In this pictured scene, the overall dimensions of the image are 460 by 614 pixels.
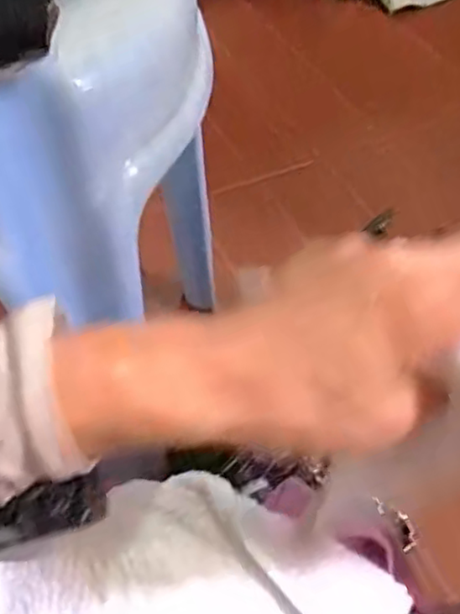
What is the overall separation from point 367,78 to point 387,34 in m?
0.076

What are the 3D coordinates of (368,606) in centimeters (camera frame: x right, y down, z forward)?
(7.6, 16.5, 36.4)

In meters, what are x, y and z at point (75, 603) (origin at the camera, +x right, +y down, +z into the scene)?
(-0.085, 0.163, 0.358)

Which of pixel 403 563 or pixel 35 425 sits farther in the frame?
pixel 403 563

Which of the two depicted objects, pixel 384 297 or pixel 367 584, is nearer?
pixel 384 297

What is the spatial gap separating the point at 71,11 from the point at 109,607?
0.969 feet

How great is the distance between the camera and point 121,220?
0.315 metres

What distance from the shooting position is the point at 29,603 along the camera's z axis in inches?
14.51

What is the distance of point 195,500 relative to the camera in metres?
0.375

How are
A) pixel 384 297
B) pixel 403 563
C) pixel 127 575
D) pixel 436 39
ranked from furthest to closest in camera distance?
pixel 436 39
pixel 403 563
pixel 127 575
pixel 384 297

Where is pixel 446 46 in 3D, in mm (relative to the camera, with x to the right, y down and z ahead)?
(372, -447, 1168)

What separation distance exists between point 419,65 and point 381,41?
0.078 meters

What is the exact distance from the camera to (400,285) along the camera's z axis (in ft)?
0.665

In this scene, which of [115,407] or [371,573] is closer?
[115,407]

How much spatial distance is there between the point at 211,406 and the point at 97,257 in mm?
133

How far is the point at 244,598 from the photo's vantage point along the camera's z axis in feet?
1.167

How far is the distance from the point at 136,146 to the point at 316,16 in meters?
0.998

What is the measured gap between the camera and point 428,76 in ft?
3.868

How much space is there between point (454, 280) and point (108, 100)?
0.170 m

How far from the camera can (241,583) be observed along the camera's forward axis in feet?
1.170

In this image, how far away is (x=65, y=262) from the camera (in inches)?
11.96

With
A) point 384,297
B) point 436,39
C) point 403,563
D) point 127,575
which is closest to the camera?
point 384,297

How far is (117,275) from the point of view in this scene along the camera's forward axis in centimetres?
32.0
